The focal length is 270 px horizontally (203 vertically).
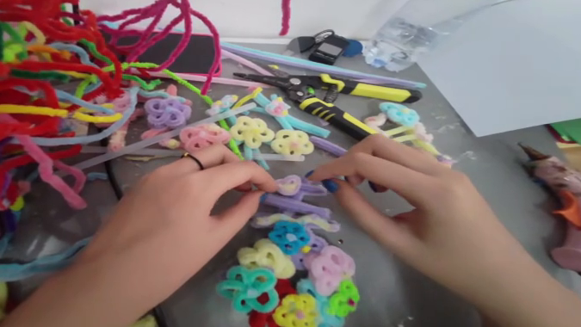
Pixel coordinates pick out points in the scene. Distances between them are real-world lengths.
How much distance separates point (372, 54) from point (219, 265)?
1.151 feet

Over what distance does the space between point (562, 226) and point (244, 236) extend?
11.86 inches

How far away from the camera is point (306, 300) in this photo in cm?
20.5

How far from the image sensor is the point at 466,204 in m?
0.174

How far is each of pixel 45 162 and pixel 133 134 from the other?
0.092 metres

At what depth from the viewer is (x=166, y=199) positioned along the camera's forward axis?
0.129 meters

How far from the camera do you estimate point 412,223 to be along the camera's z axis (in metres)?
0.186

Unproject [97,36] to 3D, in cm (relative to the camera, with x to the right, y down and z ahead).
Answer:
(-11.9, -10.5, 13.0)

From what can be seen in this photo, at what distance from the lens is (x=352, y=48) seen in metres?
0.347

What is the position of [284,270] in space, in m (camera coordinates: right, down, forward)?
(-0.008, 0.093, 0.203)

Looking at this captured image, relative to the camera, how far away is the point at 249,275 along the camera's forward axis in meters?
0.190

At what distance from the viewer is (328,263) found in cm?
21.7

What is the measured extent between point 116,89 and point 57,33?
70mm

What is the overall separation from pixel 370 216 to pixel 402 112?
0.543ft

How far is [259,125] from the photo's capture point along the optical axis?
24.5cm

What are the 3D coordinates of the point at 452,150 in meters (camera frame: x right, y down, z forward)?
(0.155, -0.022, 0.330)

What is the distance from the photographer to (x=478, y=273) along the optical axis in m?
0.179
